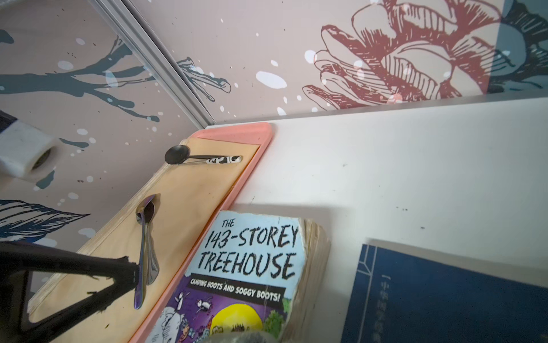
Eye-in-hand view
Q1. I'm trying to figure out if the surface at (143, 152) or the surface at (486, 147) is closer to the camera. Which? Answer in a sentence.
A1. When the surface at (143, 152) and the surface at (486, 147) are compared by distance to the camera, the closer is the surface at (486, 147).

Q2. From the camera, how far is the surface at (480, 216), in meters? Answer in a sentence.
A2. The depth at the surface at (480, 216) is 0.138 metres.

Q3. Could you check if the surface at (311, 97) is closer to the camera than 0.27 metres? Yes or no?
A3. no

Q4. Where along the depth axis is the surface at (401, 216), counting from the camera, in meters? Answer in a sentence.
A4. The distance between the camera and the surface at (401, 216) comes out to 0.160 metres.

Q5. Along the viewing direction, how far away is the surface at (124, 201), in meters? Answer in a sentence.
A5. Measured from the camera, the surface at (124, 201) is 0.493 metres away.

